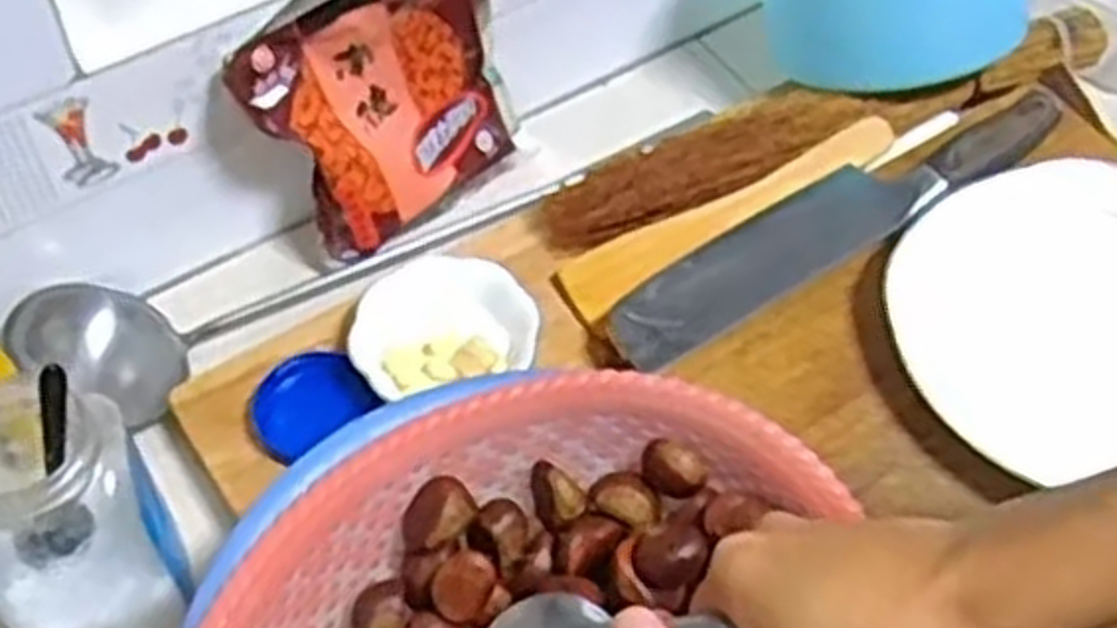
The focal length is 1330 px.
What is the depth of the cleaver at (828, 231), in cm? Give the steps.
Endpoints: (610, 349), (1052, 96)
Actual size ≈ 26.9 cm
Size in the image = √((1052 − 610)² + (349 − 96)²) = 509 px
Depth = focal length × actual size / size in the image = 1330 × 26.9 / 509 = 70.3 cm
